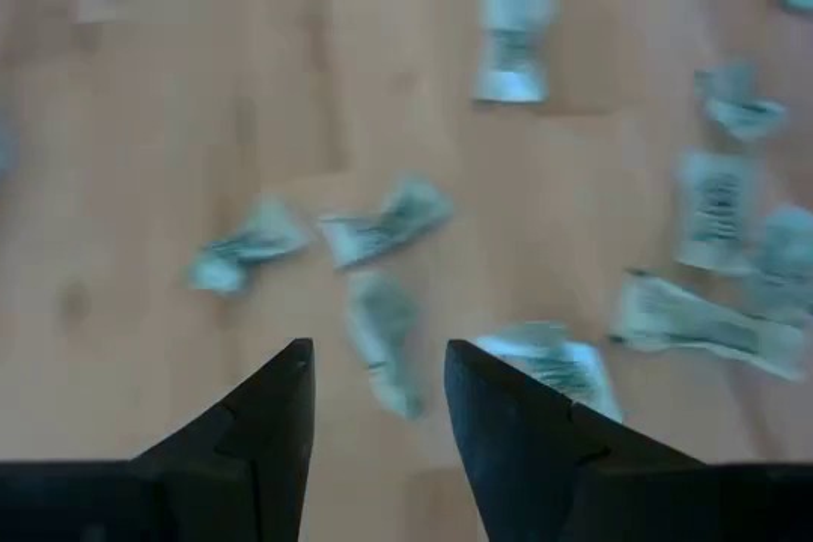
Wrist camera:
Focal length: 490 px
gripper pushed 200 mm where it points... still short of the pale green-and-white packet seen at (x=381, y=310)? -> No
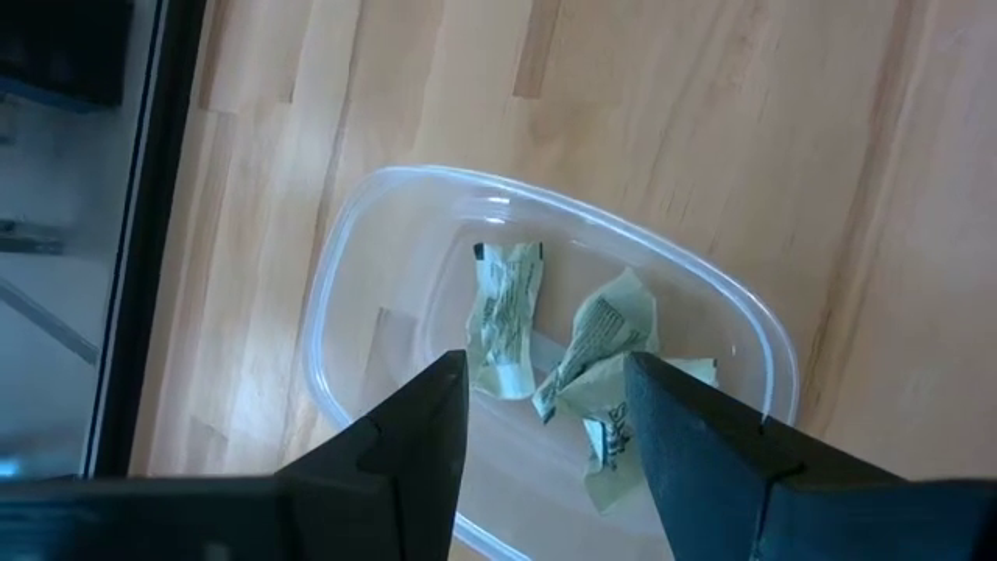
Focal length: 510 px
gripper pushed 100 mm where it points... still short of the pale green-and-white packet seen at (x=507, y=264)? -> No
